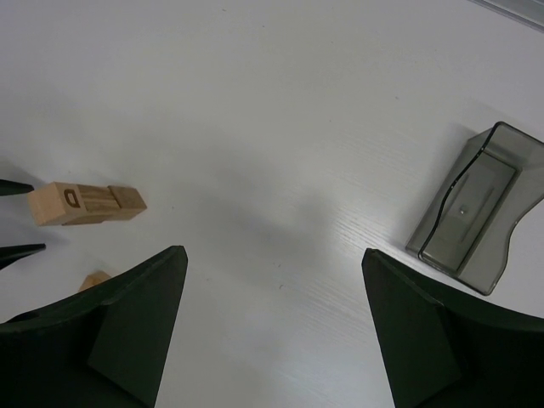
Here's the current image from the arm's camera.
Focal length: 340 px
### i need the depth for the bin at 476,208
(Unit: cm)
38.8cm

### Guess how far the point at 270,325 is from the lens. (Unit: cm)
41.1cm

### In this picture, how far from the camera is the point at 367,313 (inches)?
15.8in

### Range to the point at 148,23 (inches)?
16.8in

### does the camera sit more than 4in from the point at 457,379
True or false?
false

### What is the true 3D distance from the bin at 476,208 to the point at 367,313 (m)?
0.177m

